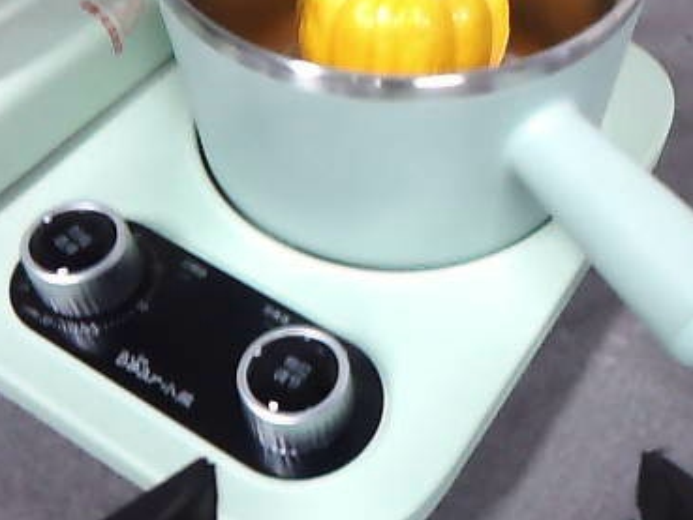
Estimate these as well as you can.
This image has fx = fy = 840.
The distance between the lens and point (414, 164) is 25 cm.
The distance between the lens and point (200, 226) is 31 cm.
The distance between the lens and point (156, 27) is 34 cm.
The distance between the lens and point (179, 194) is 31 cm.
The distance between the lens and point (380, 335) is 28 cm.
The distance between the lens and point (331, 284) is 29 cm.
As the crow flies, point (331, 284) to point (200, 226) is 5 cm.
